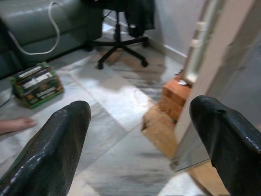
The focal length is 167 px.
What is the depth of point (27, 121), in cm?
93.1
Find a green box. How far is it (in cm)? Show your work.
Location: (36, 83)
Opposite edges: (28, 68), (44, 102)
Span in pixels = √((44 − 28)² + (102 − 68)²) = 38 px
Real span ≈ 23.0 cm
Depth = focal length × real span ÷ span in pixels = 167 × 23.0 ÷ 38 = 101.1 cm
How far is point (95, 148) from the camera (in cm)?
86.1
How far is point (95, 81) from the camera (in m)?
1.199
